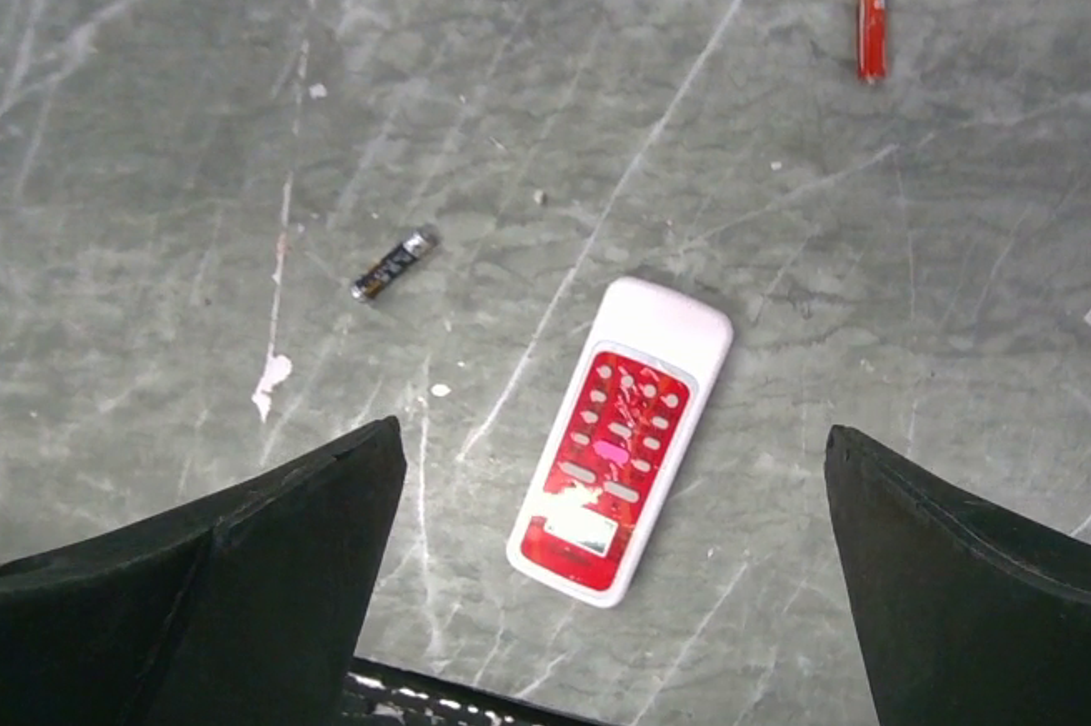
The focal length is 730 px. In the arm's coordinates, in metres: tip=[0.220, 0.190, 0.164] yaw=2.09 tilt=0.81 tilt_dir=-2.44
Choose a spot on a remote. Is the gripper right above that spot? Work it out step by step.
Remote: at (662, 337)
Going straight down, the gripper lands at: (691, 368)
Error right in the picture ~ -0.011 m
Error up in the picture ~ 0.012 m
Picture right, in the arm's axes = (cos(yaw), sin(yaw)) = (cos(2.09), sin(2.09)) = (-0.496, 0.868)
Picture up, in the arm's axes = (-sin(yaw), cos(yaw)) = (-0.868, -0.496)
Move = error right * picture right + error up * picture up = -0.011 * (-0.496, 0.868) + 0.012 * (-0.868, -0.496) = (-0.005, -0.015) m
Target = tip + move = (0.220, 0.190) + (-0.005, -0.015) = (0.215, 0.175) m
Distance to move = sqrt((-0.005)**2 + (-0.015)**2) = 0.016 m
Lined up (within 0.02 m)? 0.016 < 0.02, so yes
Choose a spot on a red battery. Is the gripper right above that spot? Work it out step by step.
Red battery: at (861, 20)
Going straight down, the gripper lands at: (691, 368)
Error right in the picture ~ 0.063 m
Error up in the picture ~ 0.133 m
Picture right, in the arm's axes = (cos(yaw), sin(yaw)) = (cos(2.09), sin(2.09)) = (-0.496, 0.868)
Picture up, in the arm's axes = (-sin(yaw), cos(yaw)) = (-0.868, -0.496)
Move = error right * picture right + error up * picture up = 0.063 * (-0.496, 0.868) + 0.133 * (-0.868, -0.496) = (-0.147, -0.011) m
Target = tip + move = (0.220, 0.190) + (-0.147, -0.011) = (0.073, 0.179) m
Distance to move = sqrt((-0.147)**2 + (-0.011)**2) = 0.147 m
Lined up (within 0.02 m)? 0.147 >= 0.02, so no
